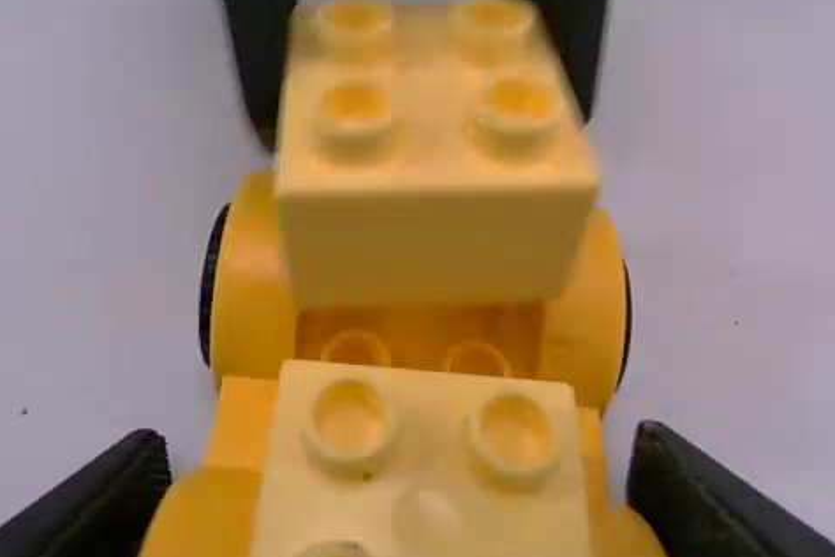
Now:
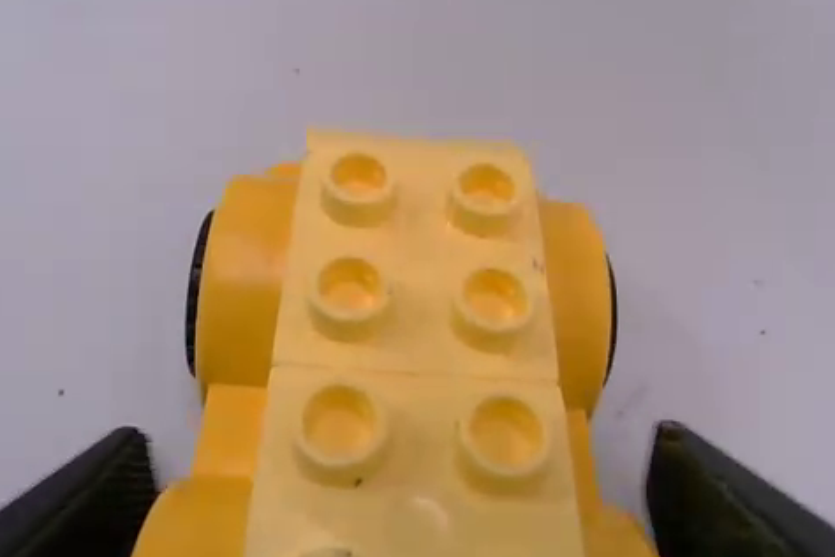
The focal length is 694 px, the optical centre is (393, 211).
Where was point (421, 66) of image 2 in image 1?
hidden
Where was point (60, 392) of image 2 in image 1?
[76, 394]
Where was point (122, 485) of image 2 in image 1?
on the gripper
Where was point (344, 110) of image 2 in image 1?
hidden
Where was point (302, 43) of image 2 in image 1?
hidden
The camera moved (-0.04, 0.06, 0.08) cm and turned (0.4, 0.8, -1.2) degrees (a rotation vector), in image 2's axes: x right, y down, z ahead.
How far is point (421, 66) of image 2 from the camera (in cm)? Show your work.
In image 1: hidden, so can't triangulate
Depth ~ 17.0 cm
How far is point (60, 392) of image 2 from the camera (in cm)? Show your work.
In image 1: (76, 394)
Lens distortion: small
Without the rotation = (76, 394) rotated by (-0.4, -0.8, 1.2) degrees = (60, 394)
Parallax in y = 394 - 392 = 2 px, too small to triangulate
Depth ~ 11.0 cm
